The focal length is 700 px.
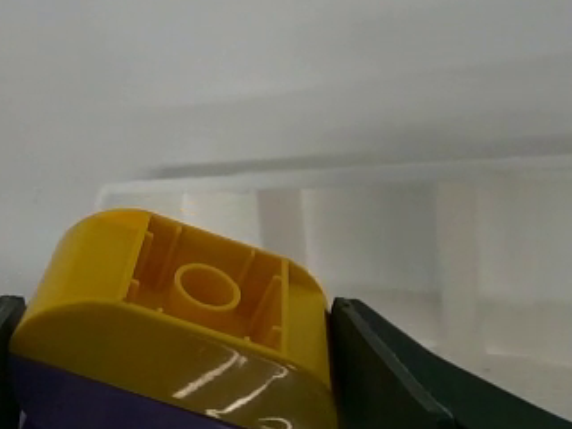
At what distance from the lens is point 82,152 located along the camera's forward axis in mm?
447

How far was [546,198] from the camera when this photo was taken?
29.6cm

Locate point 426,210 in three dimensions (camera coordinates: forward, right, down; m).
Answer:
(0.322, 0.061, -0.002)

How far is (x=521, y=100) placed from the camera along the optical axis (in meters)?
0.297

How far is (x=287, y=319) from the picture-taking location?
128 mm

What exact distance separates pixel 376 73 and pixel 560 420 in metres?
0.259

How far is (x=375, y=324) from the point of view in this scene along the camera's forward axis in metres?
0.124

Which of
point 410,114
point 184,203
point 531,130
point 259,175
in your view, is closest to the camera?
point 531,130

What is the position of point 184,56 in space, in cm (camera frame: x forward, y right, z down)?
(38.7, -5.7, -8.9)

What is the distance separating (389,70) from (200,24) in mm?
113

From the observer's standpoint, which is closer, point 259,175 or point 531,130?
point 531,130

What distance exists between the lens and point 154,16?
0.394 meters

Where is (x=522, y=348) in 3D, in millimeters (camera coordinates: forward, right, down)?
(311, 99, 56)

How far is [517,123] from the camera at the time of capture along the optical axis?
0.980 ft

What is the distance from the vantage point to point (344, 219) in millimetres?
345

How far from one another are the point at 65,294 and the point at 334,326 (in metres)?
0.053

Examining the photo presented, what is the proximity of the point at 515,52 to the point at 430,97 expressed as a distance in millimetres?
39

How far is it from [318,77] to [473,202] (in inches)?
3.72

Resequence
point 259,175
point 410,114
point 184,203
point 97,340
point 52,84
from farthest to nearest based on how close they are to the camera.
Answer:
point 52,84, point 184,203, point 259,175, point 410,114, point 97,340

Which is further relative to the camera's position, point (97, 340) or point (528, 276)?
point (528, 276)

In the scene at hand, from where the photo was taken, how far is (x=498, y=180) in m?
0.304

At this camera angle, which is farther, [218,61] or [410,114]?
[218,61]

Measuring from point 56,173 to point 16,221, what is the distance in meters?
0.064
